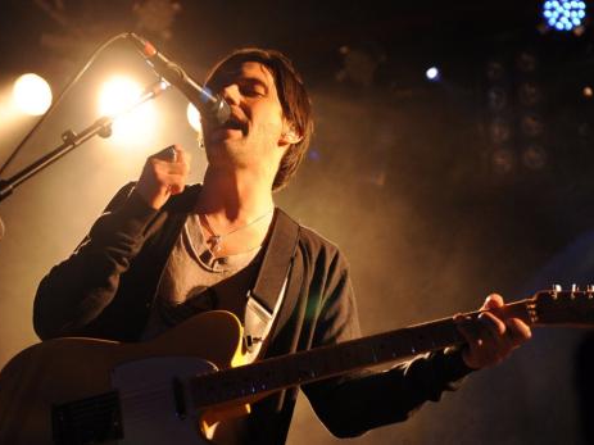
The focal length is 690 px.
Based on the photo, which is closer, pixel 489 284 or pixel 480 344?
pixel 480 344

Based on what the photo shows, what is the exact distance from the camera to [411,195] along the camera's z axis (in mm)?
4949

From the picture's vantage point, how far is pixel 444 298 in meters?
4.59

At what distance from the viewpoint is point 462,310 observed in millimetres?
4536

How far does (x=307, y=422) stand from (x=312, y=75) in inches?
100

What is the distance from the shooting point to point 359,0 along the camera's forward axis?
5105 mm

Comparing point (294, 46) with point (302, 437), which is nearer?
point (302, 437)

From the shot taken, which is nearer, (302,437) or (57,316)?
(57,316)

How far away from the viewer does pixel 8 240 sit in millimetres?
4565

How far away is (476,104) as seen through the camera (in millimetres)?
4933

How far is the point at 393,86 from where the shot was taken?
507 centimetres

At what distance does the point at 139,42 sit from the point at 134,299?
949 mm

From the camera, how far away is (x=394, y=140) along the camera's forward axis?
5117 mm

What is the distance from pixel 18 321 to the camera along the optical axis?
4.46 m

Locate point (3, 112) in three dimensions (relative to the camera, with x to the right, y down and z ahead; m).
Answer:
(-2.03, -0.76, 4.72)

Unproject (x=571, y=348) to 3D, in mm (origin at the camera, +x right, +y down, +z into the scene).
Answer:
(1650, 756, 4223)

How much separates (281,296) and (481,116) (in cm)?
272

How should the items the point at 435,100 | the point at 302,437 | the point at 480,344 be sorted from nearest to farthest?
the point at 480,344, the point at 302,437, the point at 435,100

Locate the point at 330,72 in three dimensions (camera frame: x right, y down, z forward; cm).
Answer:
(25, -112, 520)

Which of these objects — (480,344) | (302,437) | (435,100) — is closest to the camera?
(480,344)

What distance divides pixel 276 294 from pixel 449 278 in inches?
85.8

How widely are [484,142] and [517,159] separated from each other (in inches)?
10.1

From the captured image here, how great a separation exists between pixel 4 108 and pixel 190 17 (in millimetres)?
1528
